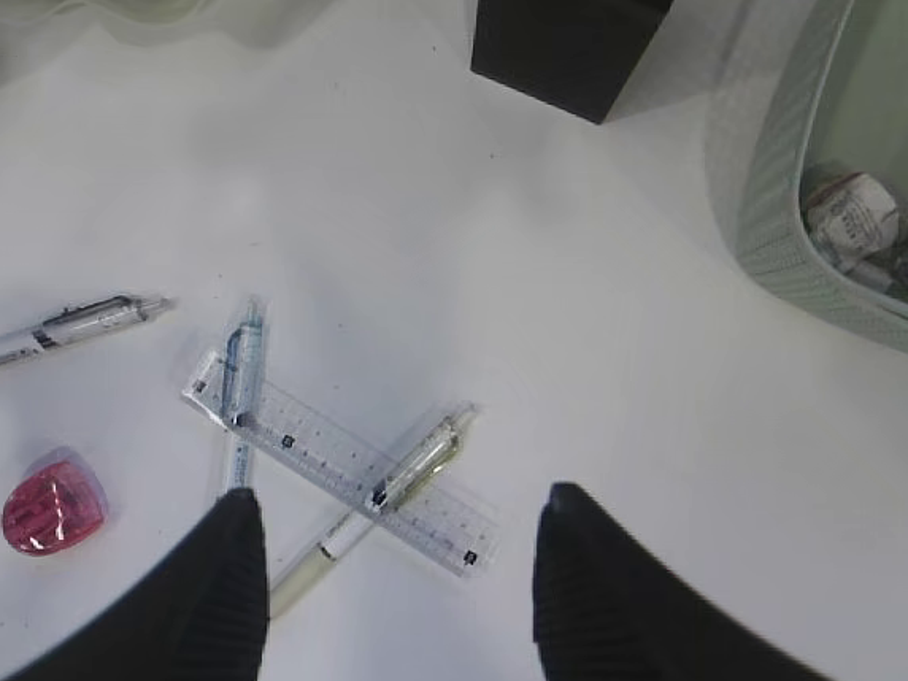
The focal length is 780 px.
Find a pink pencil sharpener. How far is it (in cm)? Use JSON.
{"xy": [53, 510], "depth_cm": 36.1}
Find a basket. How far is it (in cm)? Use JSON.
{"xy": [773, 170], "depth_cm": 31.6}
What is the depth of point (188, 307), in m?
0.384
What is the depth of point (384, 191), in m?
0.386
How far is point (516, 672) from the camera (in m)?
0.364
